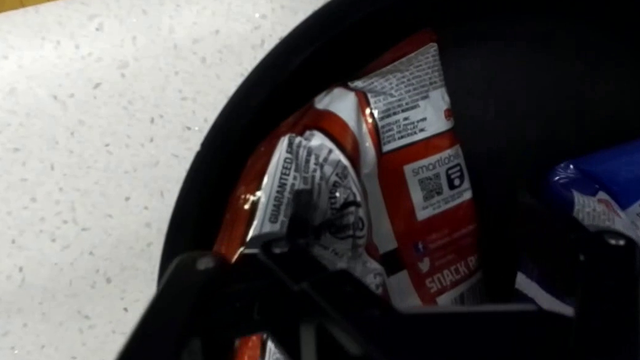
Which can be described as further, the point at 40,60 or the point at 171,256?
the point at 40,60

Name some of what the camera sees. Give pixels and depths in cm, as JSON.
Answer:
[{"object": "red-and-white foil snack bag", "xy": [397, 201], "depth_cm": 17.8}]

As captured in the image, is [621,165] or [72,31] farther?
[72,31]

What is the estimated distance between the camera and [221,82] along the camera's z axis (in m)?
0.208

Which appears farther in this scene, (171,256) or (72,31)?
(72,31)

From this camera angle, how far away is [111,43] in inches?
8.08

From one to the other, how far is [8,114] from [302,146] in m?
0.150

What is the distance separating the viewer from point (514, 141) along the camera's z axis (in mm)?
207

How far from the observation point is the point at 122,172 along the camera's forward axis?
0.215 meters

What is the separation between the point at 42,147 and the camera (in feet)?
0.699

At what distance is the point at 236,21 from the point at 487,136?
0.419ft

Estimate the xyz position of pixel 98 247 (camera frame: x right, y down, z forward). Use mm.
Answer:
(-107, 32, 221)

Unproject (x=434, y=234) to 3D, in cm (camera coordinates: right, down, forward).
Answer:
(4.7, 2.2, 18.4)

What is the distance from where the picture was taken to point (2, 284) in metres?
0.224

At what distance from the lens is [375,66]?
0.176 meters

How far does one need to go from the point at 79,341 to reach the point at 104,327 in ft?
0.048

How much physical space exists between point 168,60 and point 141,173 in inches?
2.17

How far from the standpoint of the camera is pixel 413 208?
181 mm
